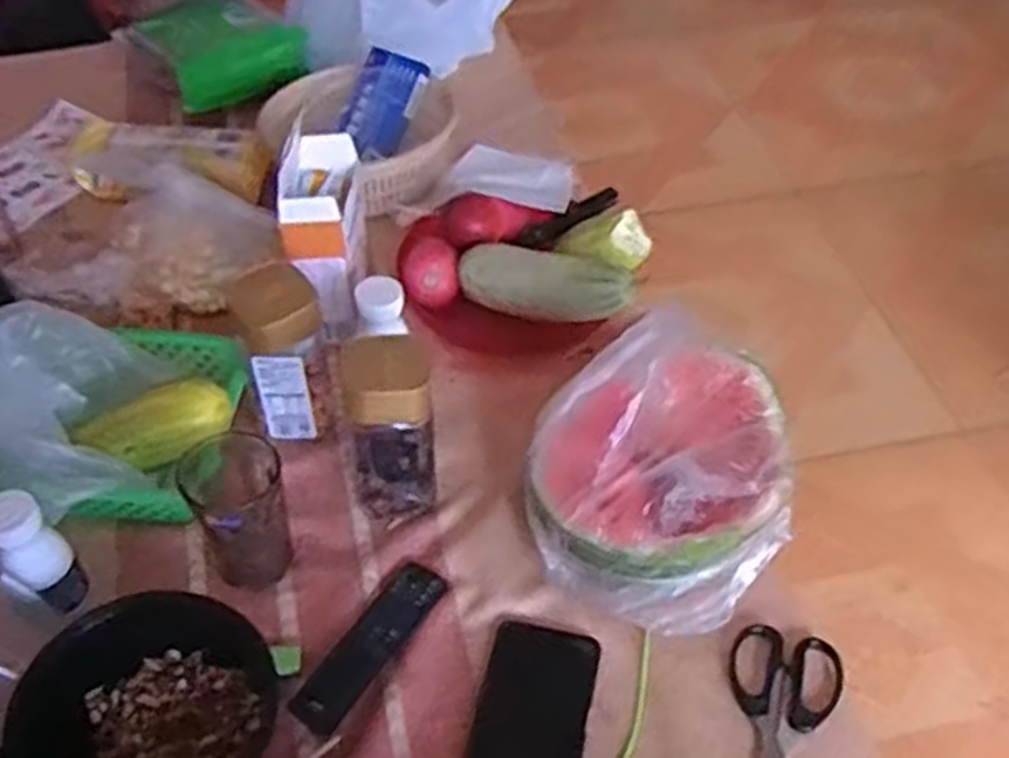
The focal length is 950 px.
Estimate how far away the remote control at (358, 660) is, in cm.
68.9
